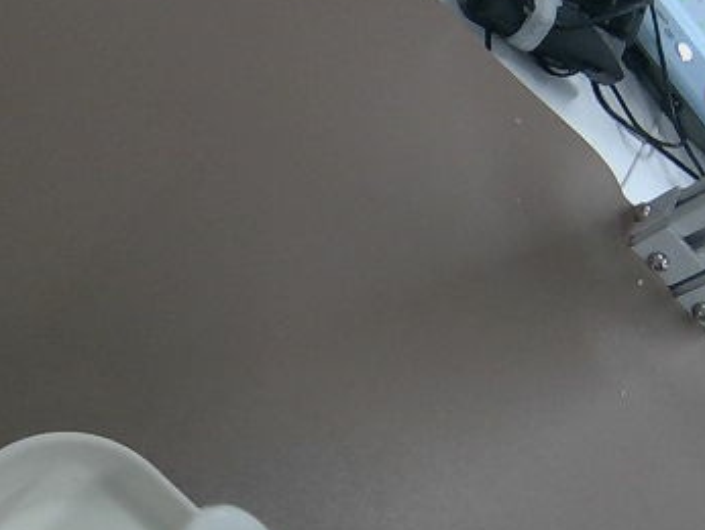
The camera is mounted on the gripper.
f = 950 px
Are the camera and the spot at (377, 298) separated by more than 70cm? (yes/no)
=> No.
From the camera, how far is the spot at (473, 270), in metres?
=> About 0.392m.
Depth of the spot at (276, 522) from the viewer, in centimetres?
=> About 29.0cm.
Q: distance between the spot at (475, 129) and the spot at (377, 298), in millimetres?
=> About 115mm.
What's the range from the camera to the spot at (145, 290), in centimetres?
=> About 29.9cm.
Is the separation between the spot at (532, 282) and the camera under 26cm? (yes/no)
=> No.
